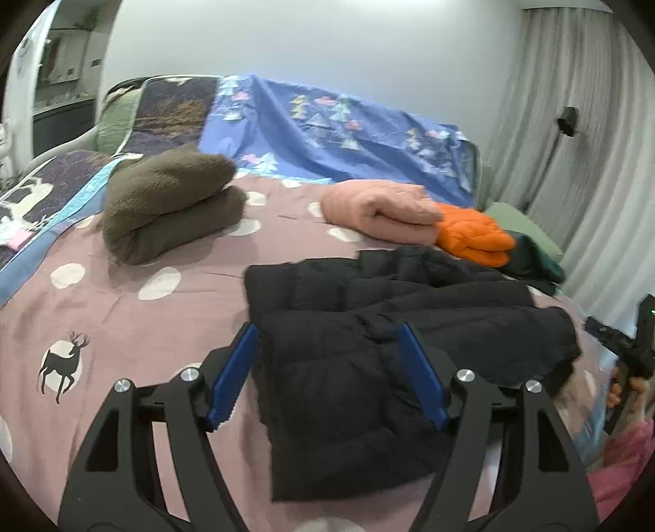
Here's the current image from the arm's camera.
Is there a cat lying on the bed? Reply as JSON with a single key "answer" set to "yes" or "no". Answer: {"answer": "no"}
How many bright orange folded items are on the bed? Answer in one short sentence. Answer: There is one bright orange folded item on the bed.
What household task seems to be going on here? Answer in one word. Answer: Folding
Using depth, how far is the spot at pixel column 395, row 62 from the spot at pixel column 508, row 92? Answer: 94.8cm
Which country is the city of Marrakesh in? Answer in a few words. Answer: It is in Morocco.
